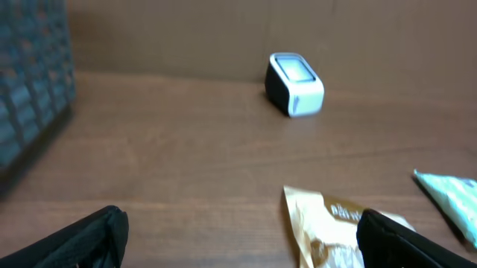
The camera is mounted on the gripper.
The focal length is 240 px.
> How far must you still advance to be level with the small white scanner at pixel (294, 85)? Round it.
approximately 0.39 meters
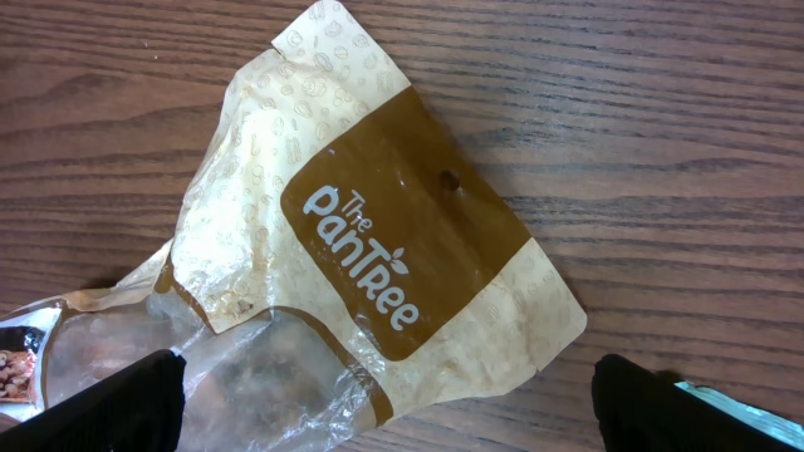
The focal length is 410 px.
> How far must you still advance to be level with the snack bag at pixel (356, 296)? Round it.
approximately 0.04 meters
